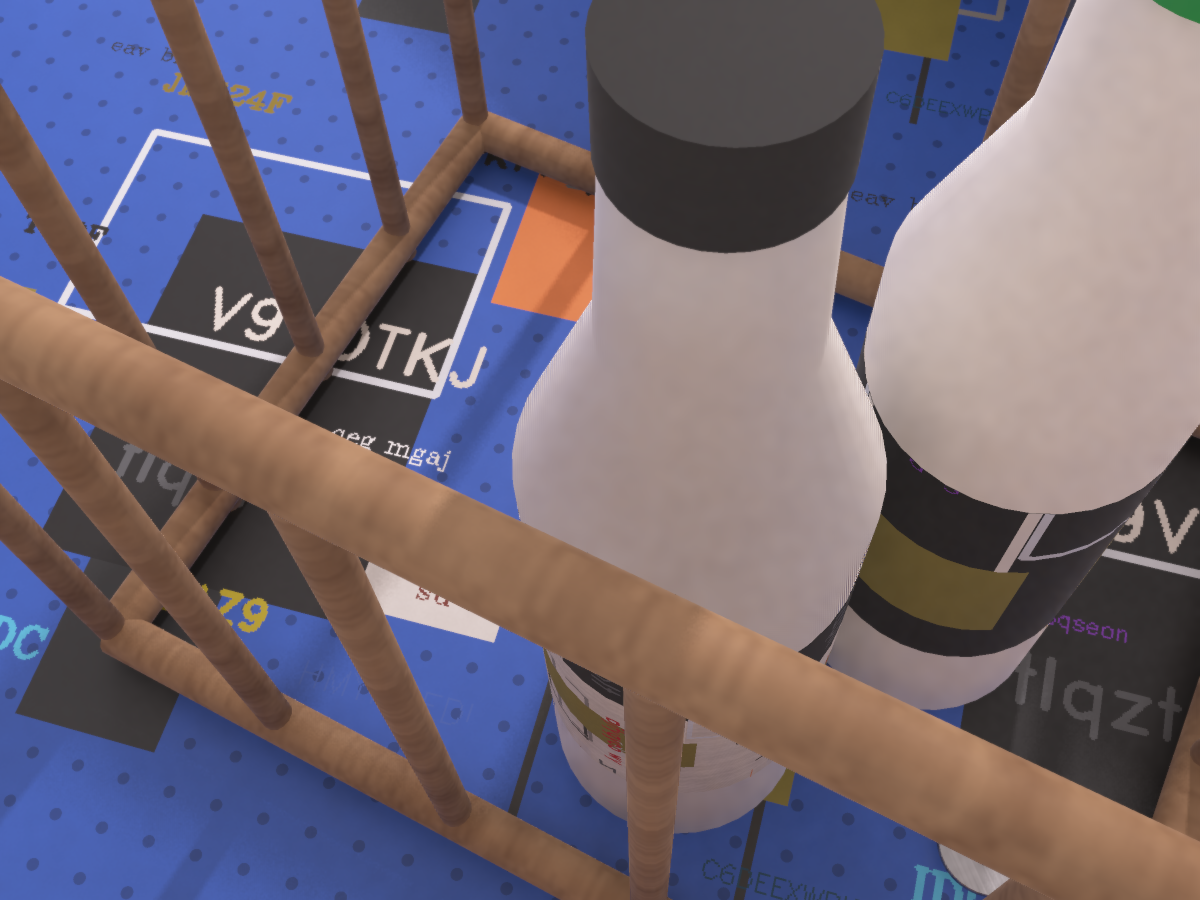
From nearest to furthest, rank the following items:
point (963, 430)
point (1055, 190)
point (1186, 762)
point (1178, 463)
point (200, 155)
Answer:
1. point (1055, 190)
2. point (963, 430)
3. point (1186, 762)
4. point (1178, 463)
5. point (200, 155)

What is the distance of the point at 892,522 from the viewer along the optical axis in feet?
0.875

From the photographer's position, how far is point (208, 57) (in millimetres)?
279

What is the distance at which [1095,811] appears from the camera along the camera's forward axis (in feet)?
0.446

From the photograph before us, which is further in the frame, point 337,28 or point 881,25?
point 337,28

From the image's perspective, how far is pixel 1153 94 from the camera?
0.560 ft

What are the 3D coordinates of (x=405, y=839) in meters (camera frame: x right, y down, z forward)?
(-0.047, 0.094, 0.329)

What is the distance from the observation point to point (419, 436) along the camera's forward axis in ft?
1.248

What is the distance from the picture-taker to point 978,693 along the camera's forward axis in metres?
0.336

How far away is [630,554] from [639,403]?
2.8 centimetres

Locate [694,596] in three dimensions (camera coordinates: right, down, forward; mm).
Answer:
(14, 21, 201)

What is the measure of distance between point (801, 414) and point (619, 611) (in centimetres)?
4.9

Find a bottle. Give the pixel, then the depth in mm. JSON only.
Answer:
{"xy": [712, 352], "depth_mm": 163}

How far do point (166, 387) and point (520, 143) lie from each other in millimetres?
266

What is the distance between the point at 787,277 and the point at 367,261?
25.6 centimetres

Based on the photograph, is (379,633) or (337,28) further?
(337,28)

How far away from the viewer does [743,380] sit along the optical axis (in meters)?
0.169

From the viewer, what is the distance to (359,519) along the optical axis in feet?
0.503
